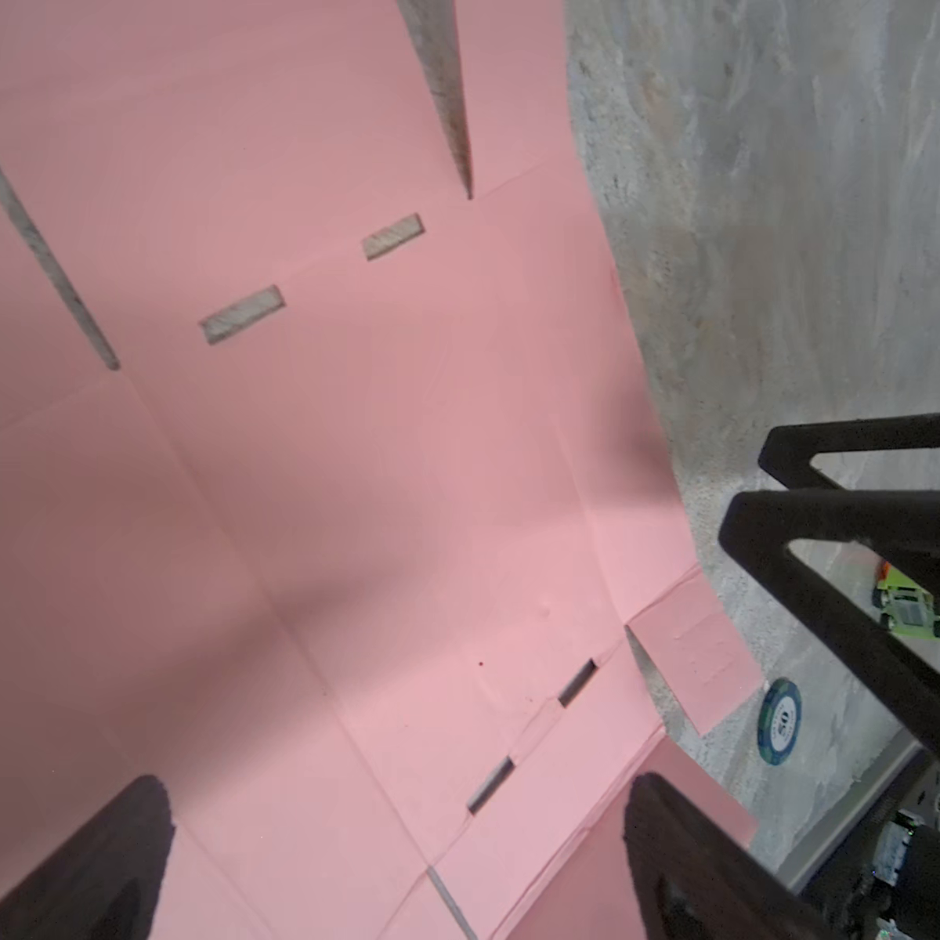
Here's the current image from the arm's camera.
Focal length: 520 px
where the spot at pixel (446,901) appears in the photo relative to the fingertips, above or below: below
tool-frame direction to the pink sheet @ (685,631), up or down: down
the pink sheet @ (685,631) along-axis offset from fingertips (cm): 10.6
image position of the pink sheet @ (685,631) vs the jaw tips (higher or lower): higher
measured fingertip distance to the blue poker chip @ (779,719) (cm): 26.5
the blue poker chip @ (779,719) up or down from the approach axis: down
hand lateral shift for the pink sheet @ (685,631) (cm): 12.1 to the right
